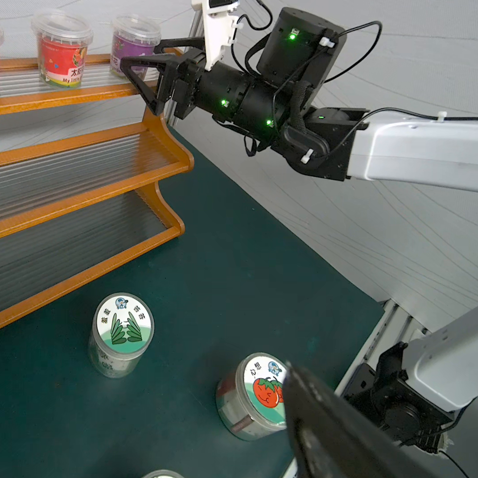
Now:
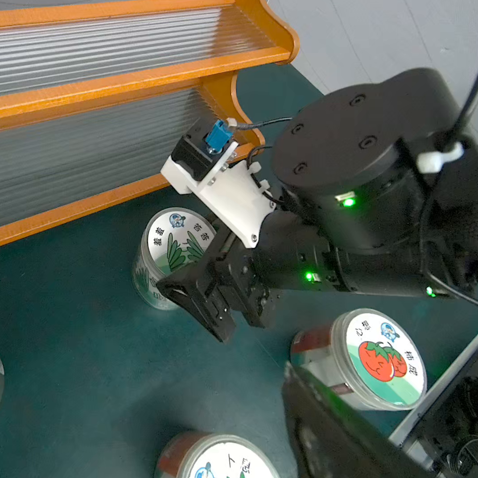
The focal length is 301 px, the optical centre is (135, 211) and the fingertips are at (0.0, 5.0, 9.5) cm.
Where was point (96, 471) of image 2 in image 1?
out of view
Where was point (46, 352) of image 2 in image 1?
[14, 433]
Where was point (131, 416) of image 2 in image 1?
[89, 476]
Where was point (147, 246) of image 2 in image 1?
[96, 324]
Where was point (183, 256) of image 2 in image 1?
[123, 332]
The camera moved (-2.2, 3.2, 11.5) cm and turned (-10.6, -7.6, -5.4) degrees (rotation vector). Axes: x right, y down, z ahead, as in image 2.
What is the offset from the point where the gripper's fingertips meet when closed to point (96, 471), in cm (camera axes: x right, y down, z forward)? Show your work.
Same point in image 1: out of view, so can't triangulate
Estimated depth ≈ 27.4 cm
Right of the camera ≈ -3.6 cm
Down from the camera ≈ 22.2 cm
Offset = (right, down, depth) − fingertips = (-3.6, 22.2, 27.4) − (0.0, 5.0, 9.5) = (-3.6, 17.2, 17.9) cm
Would the fingertips close on that exact spot? no
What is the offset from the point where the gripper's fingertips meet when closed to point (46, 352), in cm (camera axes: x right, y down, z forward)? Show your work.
Same point in image 1: (14, 433)
Lens distortion: small, but non-square pixels can throw off triangulation
Estimated depth ≈ 31.5 cm
Right of the camera ≈ -9.4 cm
Down from the camera ≈ 13.8 cm
Offset = (right, down, depth) − fingertips = (-9.4, 13.8, 31.5) − (0.0, 5.0, 9.5) = (-9.4, 8.8, 22.0) cm
Would the fingertips close on that exact spot? no
